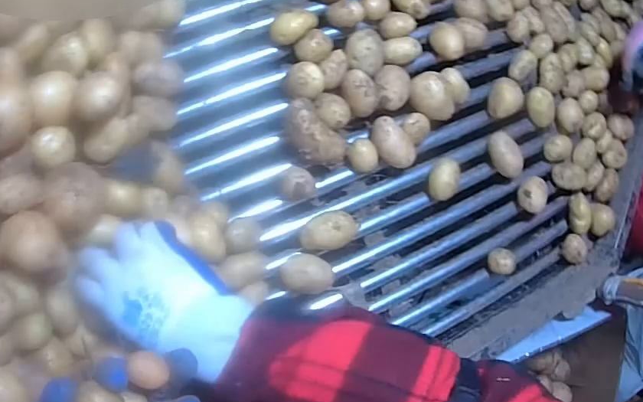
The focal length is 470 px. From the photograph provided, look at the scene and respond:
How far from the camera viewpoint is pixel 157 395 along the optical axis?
0.935 ft

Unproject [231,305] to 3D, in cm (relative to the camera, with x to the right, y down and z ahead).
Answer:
(-6.5, 7.7, 33.5)

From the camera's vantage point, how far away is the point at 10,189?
294 millimetres

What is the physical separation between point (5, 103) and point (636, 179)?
0.767 m

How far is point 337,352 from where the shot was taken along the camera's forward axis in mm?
299

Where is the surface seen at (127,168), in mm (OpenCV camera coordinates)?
(-172, -30, 395)

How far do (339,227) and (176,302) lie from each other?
20.2cm

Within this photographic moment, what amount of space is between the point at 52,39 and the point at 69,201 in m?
0.144

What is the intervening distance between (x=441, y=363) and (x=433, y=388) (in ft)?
0.070

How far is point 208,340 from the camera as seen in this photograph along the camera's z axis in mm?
322

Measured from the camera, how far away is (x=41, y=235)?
302 millimetres

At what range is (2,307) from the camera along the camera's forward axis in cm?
28.4

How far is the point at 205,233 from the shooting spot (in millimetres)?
406

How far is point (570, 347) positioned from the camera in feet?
2.281

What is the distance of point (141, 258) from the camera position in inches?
12.66

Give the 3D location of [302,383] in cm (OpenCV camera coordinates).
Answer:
(-1.0, 11.9, 29.1)
